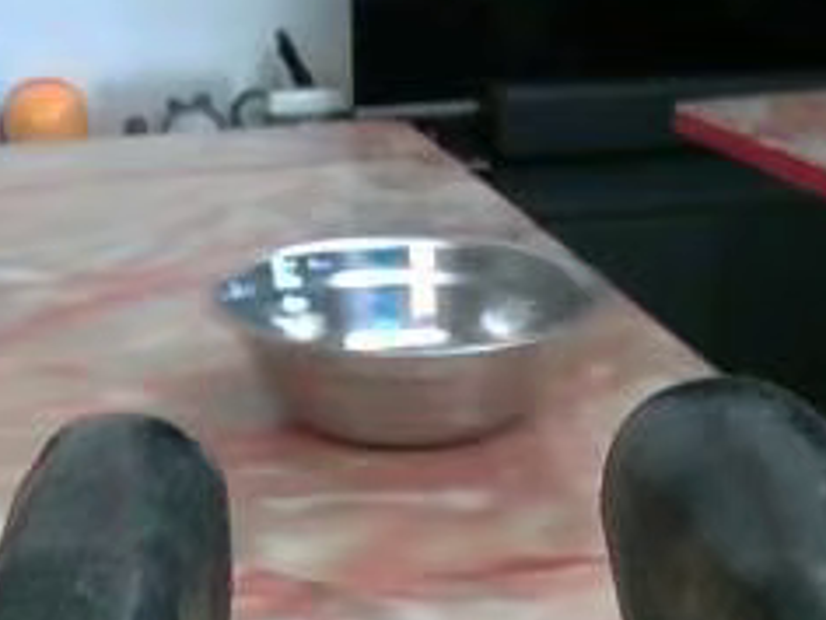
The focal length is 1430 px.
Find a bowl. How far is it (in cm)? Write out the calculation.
Location: (407, 376)
Opposite edges: (250, 343), (561, 343)
Size in pixels = 561 − 250 = 311 px
Actual size ≈ 10.9 cm
Distance from the camera = focal length × actual size / size in pixels = 1430 × 10.9 / 311 = 50.1 cm
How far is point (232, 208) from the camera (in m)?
0.860
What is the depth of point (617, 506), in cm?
10.3
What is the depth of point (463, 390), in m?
0.494
